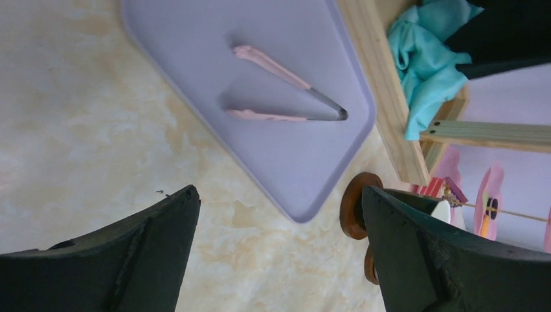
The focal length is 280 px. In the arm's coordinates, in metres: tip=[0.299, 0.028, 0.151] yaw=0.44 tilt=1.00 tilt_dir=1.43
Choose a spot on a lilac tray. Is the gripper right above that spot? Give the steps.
Lilac tray: at (293, 155)
Where the gripper would land: (181, 166)
Offset right in the image ≈ 0.137 m
Offset up in the image ≈ 0.002 m
Image right, in the arm's axes = (cos(yaw), sin(yaw)) = (cos(0.44), sin(0.44)) = (0.905, 0.426)
Image up, in the arm's axes = (-sin(yaw), cos(yaw)) = (-0.426, 0.905)
Move = offset right · image right + offset up · image up = 0.137 · (0.905, 0.426) + 0.002 · (-0.426, 0.905) = (0.123, 0.060) m
Target = tip + move = (0.299, 0.028) + (0.123, 0.060) = (0.422, 0.088) m
Length of the move = √(0.123² + 0.060²) = 0.137 m
Lined up (within 0.02 m)? 0.137 ≥ 0.02, so no
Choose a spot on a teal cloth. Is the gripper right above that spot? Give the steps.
Teal cloth: at (433, 81)
Where the gripper would land: (181, 166)
Offset right in the image ≈ 0.335 m
Offset up in the image ≈ 0.103 m
Image right, in the arm's axes = (cos(yaw), sin(yaw)) = (cos(0.44), sin(0.44)) = (0.905, 0.426)
Image up, in the arm's axes = (-sin(yaw), cos(yaw)) = (-0.426, 0.905)
Move = offset right · image right + offset up · image up = 0.335 · (0.905, 0.426) + 0.103 · (-0.426, 0.905) = (0.259, 0.236) m
Target = tip + move = (0.299, 0.028) + (0.259, 0.236) = (0.558, 0.264) m
Length of the move = √(0.259² + 0.236²) = 0.350 m
Lined up (within 0.02 m)? 0.350 ≥ 0.02, so no
